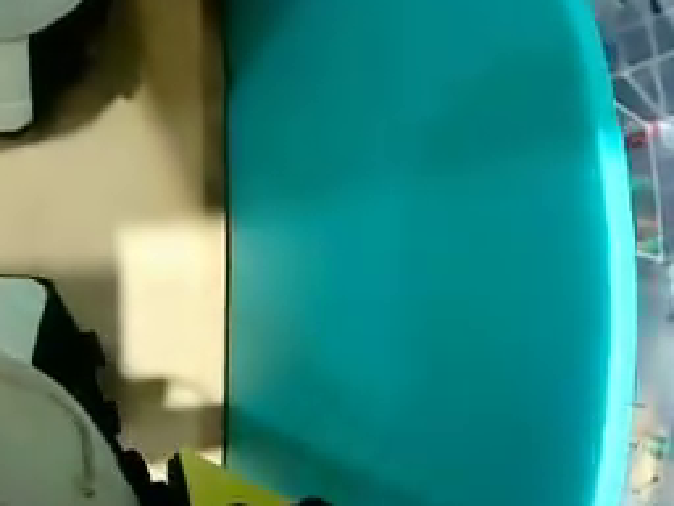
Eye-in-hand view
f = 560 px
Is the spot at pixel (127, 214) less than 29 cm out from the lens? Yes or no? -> yes
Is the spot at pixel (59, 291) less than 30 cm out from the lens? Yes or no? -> yes
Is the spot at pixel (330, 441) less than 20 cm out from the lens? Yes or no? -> yes
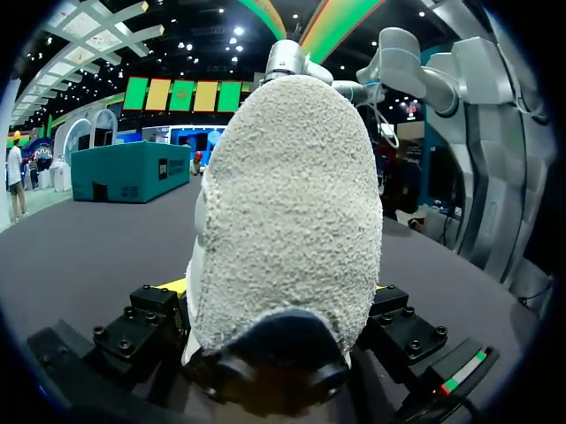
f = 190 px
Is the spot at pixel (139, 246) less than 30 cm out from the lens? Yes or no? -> yes
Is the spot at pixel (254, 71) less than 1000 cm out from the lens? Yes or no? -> yes
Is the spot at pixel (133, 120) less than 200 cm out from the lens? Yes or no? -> no
